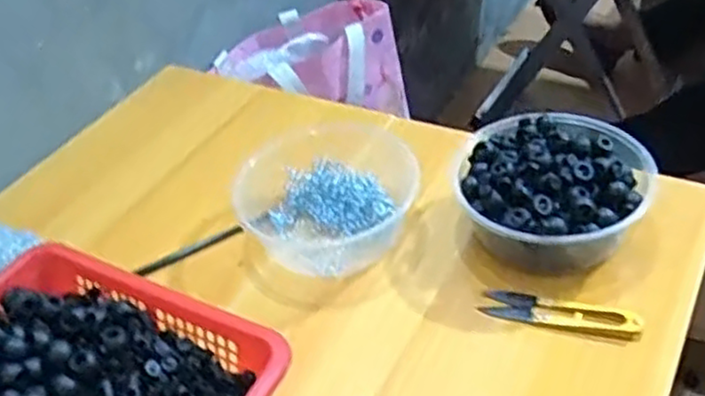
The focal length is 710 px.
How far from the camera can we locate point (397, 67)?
91.9 cm

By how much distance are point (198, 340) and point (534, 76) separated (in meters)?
1.247

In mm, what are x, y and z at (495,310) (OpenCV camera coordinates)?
(101, 79, 501)

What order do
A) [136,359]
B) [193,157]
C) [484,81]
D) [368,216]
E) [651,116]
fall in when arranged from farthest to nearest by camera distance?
[484,81]
[651,116]
[193,157]
[368,216]
[136,359]

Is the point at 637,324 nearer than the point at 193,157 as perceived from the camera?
Yes

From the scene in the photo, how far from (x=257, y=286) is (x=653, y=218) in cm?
30.3

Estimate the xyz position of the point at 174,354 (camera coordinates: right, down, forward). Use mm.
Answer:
(-109, 96, 438)

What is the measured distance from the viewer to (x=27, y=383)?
415mm

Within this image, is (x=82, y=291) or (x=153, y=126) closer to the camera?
(x=82, y=291)

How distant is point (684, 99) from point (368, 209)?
0.641m

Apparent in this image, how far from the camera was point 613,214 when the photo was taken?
0.486m

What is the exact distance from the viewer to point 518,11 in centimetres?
175.8

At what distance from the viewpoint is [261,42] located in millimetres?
901

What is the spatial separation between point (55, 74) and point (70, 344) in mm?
367

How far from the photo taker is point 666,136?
1.036 metres

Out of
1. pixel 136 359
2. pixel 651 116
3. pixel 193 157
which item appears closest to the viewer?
pixel 136 359

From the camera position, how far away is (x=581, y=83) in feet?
5.002

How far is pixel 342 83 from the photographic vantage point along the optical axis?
0.852m

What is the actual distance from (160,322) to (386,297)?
6.29 inches

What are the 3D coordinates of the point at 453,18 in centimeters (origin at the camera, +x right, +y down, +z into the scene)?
(22.5, -40.1, 158.9)

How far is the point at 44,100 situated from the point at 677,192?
0.590 metres

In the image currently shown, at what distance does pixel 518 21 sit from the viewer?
66.07 inches

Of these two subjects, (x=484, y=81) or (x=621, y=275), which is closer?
(x=621, y=275)
